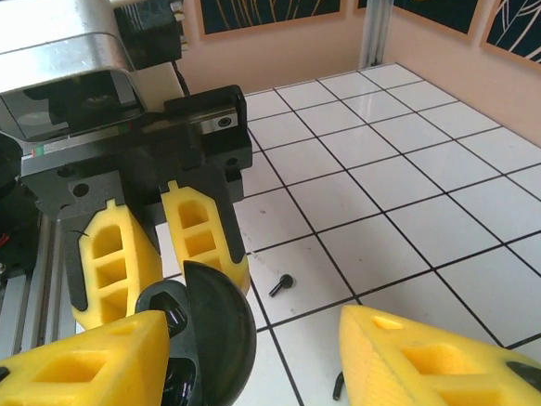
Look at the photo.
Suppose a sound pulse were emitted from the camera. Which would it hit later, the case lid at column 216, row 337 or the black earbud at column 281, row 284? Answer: the black earbud
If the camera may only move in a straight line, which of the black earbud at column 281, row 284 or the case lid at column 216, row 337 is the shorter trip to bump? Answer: the case lid
